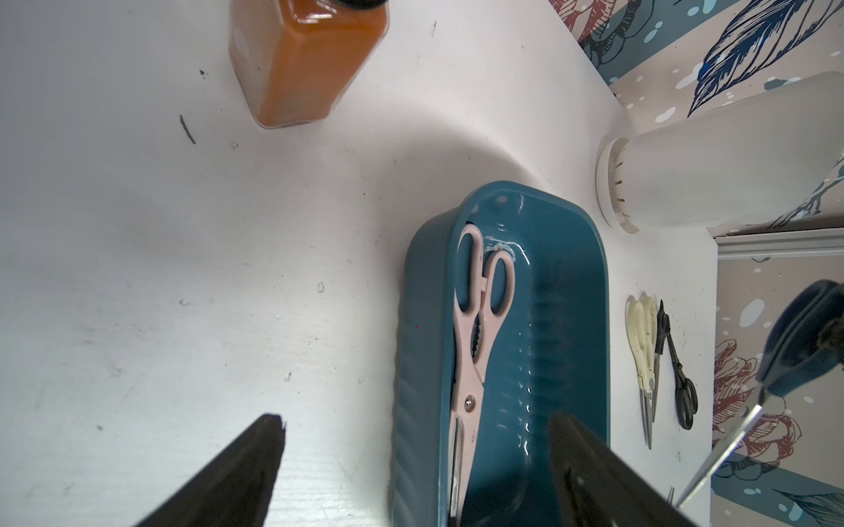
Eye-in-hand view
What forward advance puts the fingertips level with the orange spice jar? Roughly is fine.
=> around 0.06 meters
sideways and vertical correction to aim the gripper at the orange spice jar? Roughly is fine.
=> 0.04 meters left / 0.10 meters up
